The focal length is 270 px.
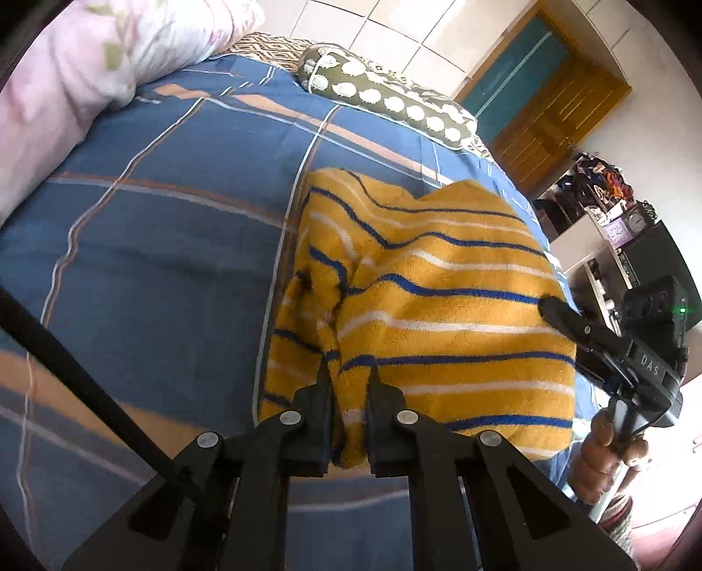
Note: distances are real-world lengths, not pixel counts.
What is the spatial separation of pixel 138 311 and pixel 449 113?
650 mm

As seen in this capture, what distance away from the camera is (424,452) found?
0.06 metres

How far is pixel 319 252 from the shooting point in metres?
0.16

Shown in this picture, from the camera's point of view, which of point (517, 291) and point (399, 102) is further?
point (399, 102)

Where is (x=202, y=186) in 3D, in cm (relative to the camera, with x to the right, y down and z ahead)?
(-13.6, -10.0, 21.1)

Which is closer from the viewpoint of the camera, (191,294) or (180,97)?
(191,294)

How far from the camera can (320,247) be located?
159 millimetres

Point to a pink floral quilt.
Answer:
(78, 75)

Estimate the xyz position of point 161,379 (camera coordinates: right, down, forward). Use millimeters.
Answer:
(-115, 52, 130)

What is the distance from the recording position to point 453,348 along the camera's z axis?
127 millimetres

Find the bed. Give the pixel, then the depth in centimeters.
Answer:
[167,245], 17.0 centimeters

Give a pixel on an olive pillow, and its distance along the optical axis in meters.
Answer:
(386,100), 0.432 meters

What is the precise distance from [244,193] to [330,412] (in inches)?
8.54

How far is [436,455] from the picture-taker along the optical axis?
0.06 metres

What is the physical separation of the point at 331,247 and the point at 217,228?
109mm

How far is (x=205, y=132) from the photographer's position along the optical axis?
245mm

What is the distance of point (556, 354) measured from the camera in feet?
0.43

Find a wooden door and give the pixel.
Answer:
[552,106]

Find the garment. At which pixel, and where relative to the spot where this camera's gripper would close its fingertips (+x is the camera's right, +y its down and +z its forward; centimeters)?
[438,316], offset (4.6, -2.4, 0.1)

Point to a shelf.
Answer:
(580, 244)

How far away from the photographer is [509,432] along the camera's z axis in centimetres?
10.8

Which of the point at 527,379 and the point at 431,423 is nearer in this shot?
the point at 431,423

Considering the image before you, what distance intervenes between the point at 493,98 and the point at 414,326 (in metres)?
3.44
